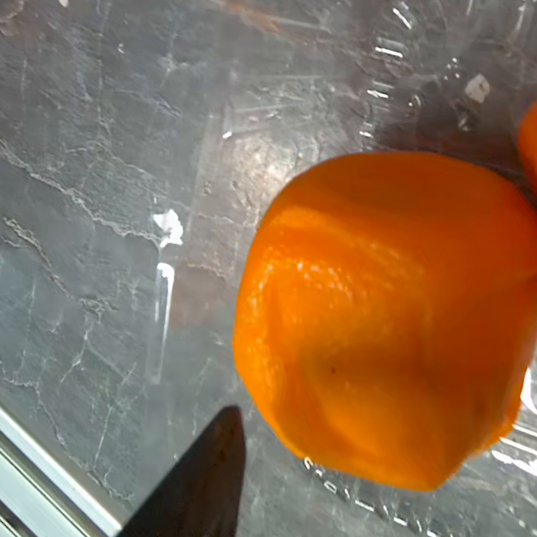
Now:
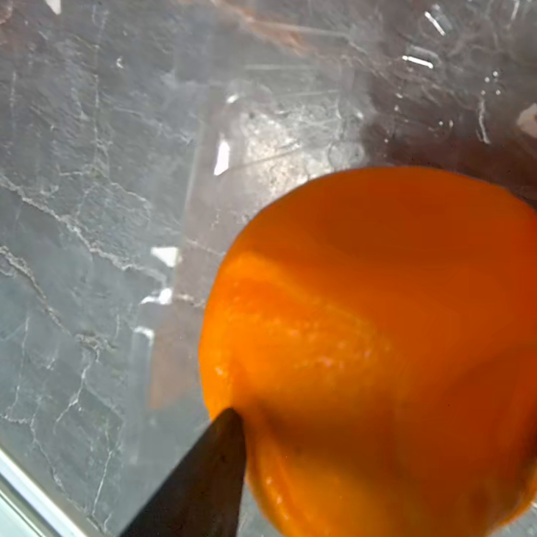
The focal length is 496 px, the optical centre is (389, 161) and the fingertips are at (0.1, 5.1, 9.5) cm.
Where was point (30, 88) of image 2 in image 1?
[39, 74]
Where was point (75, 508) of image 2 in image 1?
[77, 465]
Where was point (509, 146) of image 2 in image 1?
[460, 111]
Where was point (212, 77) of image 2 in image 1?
[203, 59]
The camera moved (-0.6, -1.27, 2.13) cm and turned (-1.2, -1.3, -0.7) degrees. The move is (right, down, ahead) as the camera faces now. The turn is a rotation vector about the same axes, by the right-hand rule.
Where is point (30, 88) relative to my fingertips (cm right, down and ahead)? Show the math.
In image 1: (39, 74)
Lens distortion: small
Without the rotation = (39, 74) rotated by (1.2, 1.3, 0.7) degrees = (55, 61)
Shift in y = 61 - 88 = -27 px
Pixels from centre = 61 - 161 = -100 px
Depth = (focal length * move down - pixels from centre * move ahead) / shift = (496 * (-1.27) - (-100) * 2.13) / (-27) = (-629.92 - (-213)) / (-27) = -416.92 / (-27) = 15.4 cm
Right of the camera ~ -11.2 cm
Down from the camera ~ -2.1 cm
Offset = (right, down, depth) - fingertips = (-11.2, -2.1, 15.4) - (0.1, 5.1, 9.5) = (-11.3, -7.2, 5.9) cm
Between the fingers? no
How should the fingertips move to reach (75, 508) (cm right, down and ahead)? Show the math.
In image 1: (77, 465)
Lens distortion: small
Without the rotation = (77, 465) rotated by (1.2, 1.3, 0.7) degrees = (93, 443)
Shift in y = 443 - 508 = -65 px
Pixels from centre = 443 - 161 = 282 px
Depth = (focal length * move down - pixels from centre * move ahead) / shift = (496 * (-1.27) - 282 * 2.13) / (-65) = (-629.92 - 600.66) / (-65) = -1230.58 / (-65) = 18.9 cm
Right of the camera ~ -12.0 cm
Down from the camera ~ 12.4 cm
Offset = (right, down, depth) - fingertips = (-12.0, 12.4, 18.9) - (0.1, 5.1, 9.5) = (-12.1, 7.3, 9.4) cm
Between the fingers? no
